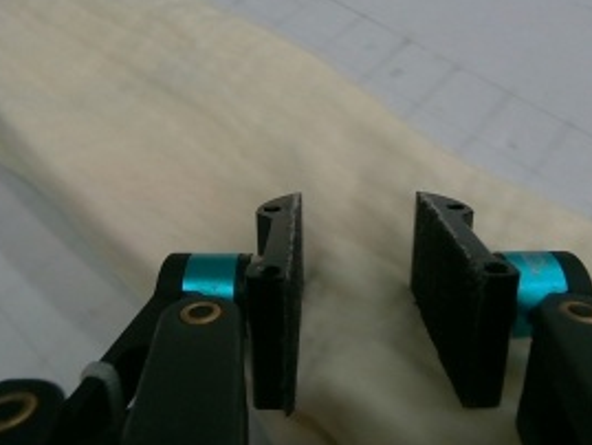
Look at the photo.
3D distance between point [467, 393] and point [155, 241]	2.6 inches
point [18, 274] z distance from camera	4.6 inches
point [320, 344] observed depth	3.5 inches
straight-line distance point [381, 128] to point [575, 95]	2.9 inches
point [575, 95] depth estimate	5.8 inches
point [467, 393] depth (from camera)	2.9 inches
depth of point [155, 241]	3.9 inches
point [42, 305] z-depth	4.5 inches
